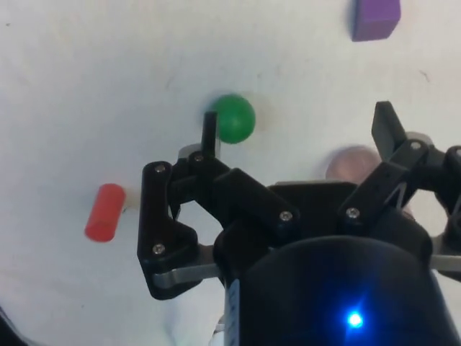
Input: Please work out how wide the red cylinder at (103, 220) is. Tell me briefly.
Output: Just about 29 mm.
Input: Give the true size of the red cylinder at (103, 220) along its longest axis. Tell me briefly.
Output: It's about 66 mm long.
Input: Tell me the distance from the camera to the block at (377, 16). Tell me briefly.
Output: Estimated at 327 mm.
